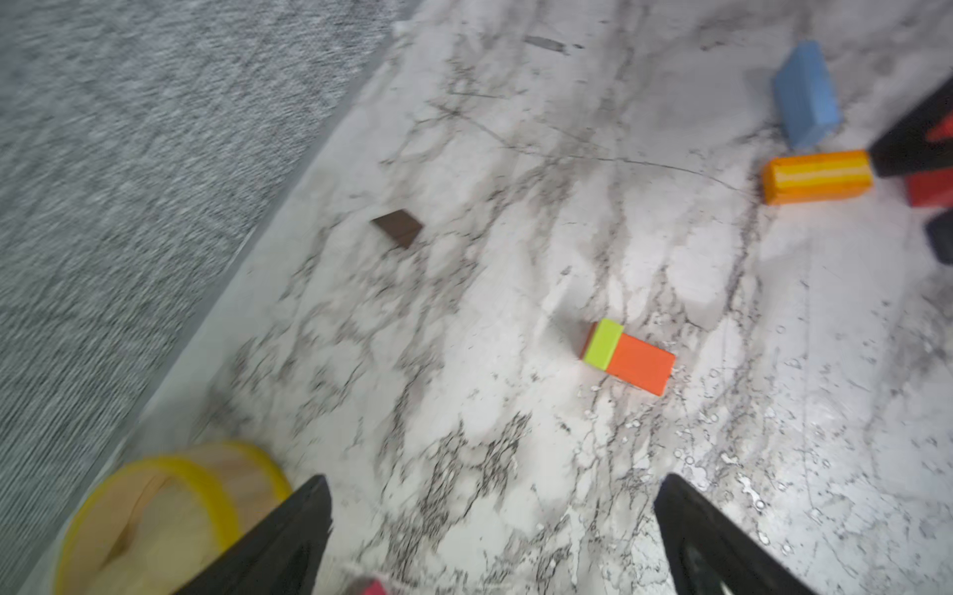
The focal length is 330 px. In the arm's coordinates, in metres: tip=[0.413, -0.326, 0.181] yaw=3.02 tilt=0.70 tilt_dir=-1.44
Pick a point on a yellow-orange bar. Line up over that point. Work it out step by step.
Yellow-orange bar: pixel (829, 176)
Spot straight below the gripper: (532, 423)
Offset right in the image ≈ 0.212 m
Offset up in the image ≈ 0.160 m
Image right, in the arm's axes = (cos(yaw), sin(yaw)) = (cos(3.02), sin(3.02)) = (-0.993, 0.121)
Image up, in the arm's axes = (-sin(yaw), cos(yaw)) = (-0.121, -0.993)
Move = offset right × image right + offset up × image up = 0.212 × (-0.993, 0.121) + 0.160 × (-0.121, -0.993) = (-0.230, -0.133) m
Goal = tip + move = (0.413, -0.326) + (-0.230, -0.133) = (0.183, -0.459) m
Length of the move = √((-0.230)² + (-0.133)²) = 0.266 m
Lined up before the move (within 0.02 m)? 0.266 ≥ 0.02, so no
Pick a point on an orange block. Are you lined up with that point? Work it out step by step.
Orange block: pixel (640, 364)
Spot straight below the gripper: (532, 423)
Offset right in the image ≈ 0.079 m
Offset up in the image ≈ 0.041 m
Image right, in the arm's axes = (cos(yaw), sin(yaw)) = (cos(3.02), sin(3.02)) = (-0.993, 0.121)
Image up, in the arm's axes = (-sin(yaw), cos(yaw)) = (-0.121, -0.993)
Move = offset right × image right + offset up × image up = 0.079 × (-0.993, 0.121) + 0.041 × (-0.121, -0.993) = (-0.083, -0.031) m
Goal = tip + move = (0.413, -0.326) + (-0.083, -0.031) = (0.330, -0.357) m
Length of the move = √((-0.083)² + (-0.031)²) = 0.089 m
Lined up (within 0.02 m)? 0.089 ≥ 0.02, so no
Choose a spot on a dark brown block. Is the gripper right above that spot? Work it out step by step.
Dark brown block: pixel (398, 224)
Spot straight below the gripper: (532, 423)
Offset right in the image ≈ -0.113 m
Offset up in the image ≈ 0.159 m
Image right, in the arm's axes = (cos(yaw), sin(yaw)) = (cos(3.02), sin(3.02)) = (-0.993, 0.121)
Image up, in the arm's axes = (-sin(yaw), cos(yaw)) = (-0.121, -0.993)
Move = offset right × image right + offset up × image up = -0.113 × (-0.993, 0.121) + 0.159 × (-0.121, -0.993) = (0.093, -0.172) m
Goal = tip + move = (0.413, -0.326) + (0.093, -0.172) = (0.506, -0.498) m
Length of the move = √(0.093² + (-0.172)²) = 0.196 m
Lined up (within 0.02 m)? 0.196 ≥ 0.02, so no
